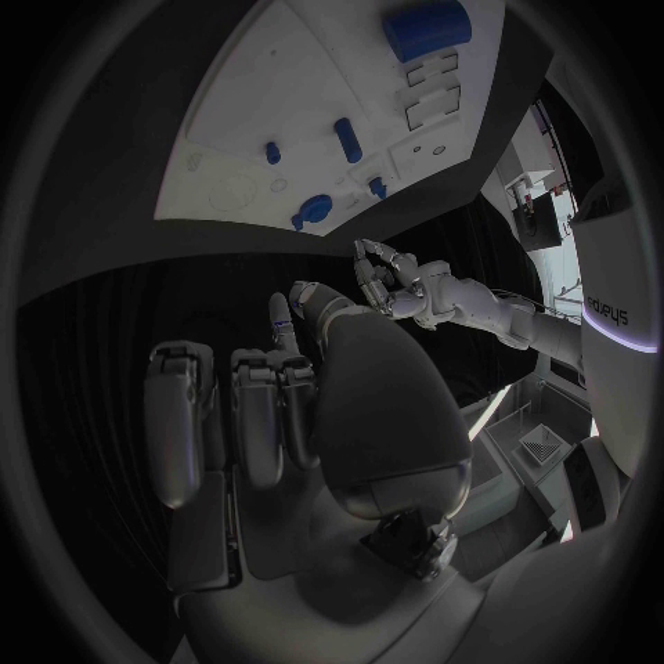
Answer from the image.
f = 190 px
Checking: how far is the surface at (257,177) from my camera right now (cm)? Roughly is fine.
About 18 cm from the camera.

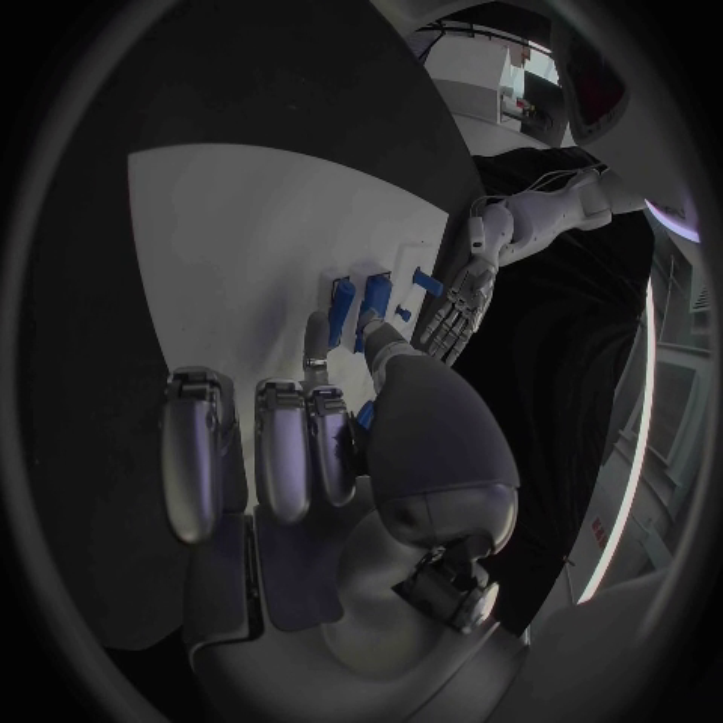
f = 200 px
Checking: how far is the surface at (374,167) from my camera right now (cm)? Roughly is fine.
About 14 cm from the camera.

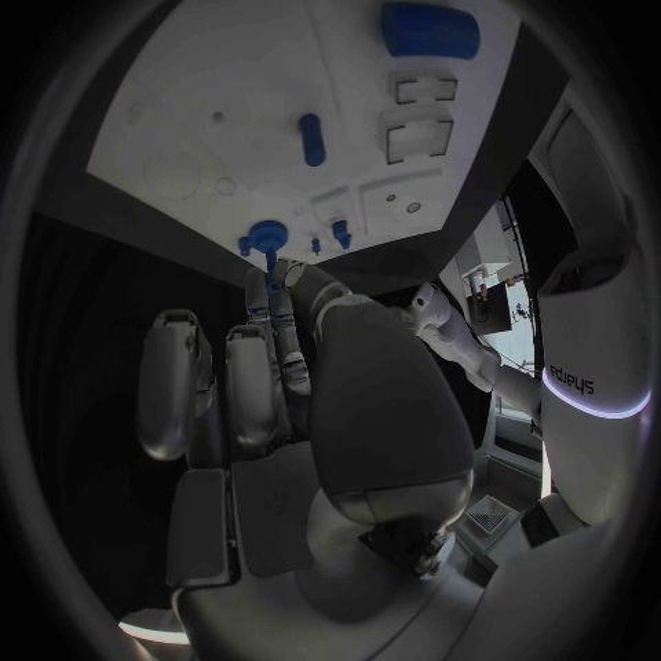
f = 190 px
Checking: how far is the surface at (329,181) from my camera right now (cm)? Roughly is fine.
About 19 cm from the camera.

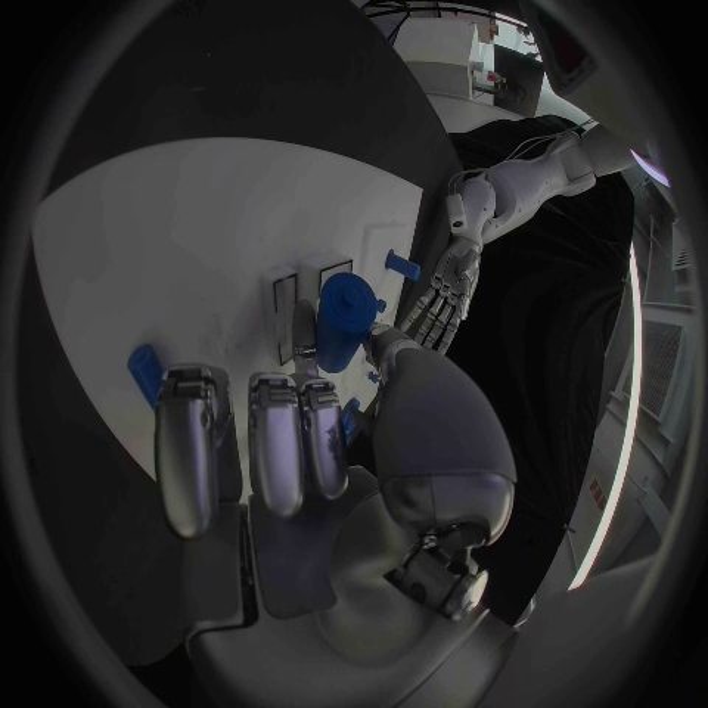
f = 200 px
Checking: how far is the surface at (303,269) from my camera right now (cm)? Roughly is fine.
About 13 cm from the camera.

